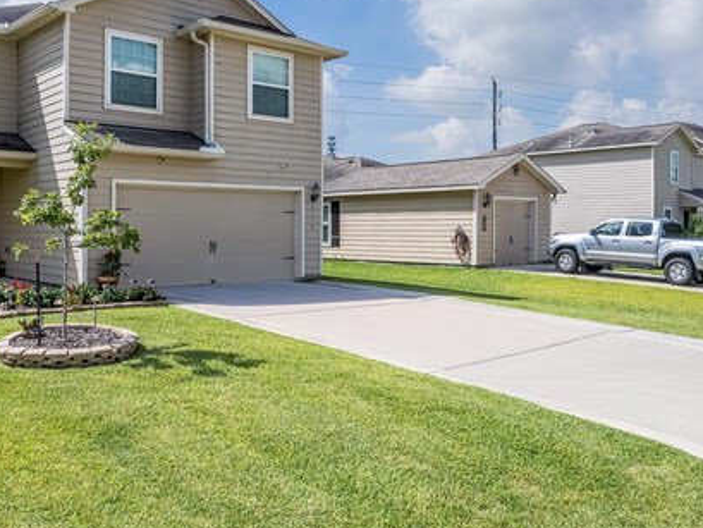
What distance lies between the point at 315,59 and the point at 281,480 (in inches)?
481

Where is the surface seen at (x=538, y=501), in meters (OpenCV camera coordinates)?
(1.01, 1.29, 3.76)

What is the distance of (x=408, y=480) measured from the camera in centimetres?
389

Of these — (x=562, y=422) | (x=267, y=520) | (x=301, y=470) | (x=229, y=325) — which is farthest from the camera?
(x=229, y=325)

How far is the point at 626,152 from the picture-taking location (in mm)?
29039

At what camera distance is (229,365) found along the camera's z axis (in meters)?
6.29

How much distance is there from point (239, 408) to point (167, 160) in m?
8.19

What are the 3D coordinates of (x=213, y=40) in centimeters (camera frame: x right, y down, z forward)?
(-274, -445, 1268)

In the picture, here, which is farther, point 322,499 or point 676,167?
point 676,167

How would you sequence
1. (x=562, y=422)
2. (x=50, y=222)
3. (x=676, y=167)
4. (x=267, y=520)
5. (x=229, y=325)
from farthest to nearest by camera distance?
(x=676, y=167), (x=229, y=325), (x=50, y=222), (x=562, y=422), (x=267, y=520)

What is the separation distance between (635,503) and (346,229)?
20841 millimetres

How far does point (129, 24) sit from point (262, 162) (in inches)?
148

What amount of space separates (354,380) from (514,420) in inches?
59.3

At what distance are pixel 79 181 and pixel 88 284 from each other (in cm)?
426

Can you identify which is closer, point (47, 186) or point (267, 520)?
point (267, 520)

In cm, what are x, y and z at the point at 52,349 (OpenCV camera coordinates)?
(-282, 81, 601)

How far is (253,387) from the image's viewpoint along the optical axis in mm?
5587

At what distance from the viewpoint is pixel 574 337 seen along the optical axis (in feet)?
29.0

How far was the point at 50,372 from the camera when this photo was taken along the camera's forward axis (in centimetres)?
578

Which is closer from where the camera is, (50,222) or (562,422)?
(562,422)

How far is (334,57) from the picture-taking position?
14.6 meters

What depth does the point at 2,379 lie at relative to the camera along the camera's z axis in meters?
5.51

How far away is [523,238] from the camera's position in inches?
907
